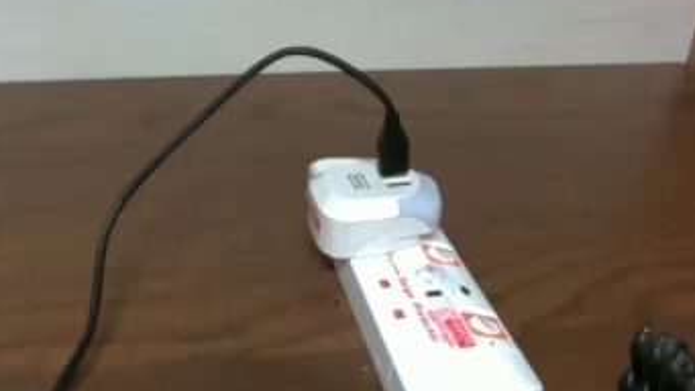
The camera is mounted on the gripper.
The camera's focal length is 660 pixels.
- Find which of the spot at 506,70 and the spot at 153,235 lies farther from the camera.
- The spot at 506,70.
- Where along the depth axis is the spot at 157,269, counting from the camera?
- About 14.5 inches.
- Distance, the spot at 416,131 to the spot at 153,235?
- About 9.5 inches.
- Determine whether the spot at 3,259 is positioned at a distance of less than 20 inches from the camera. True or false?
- True.
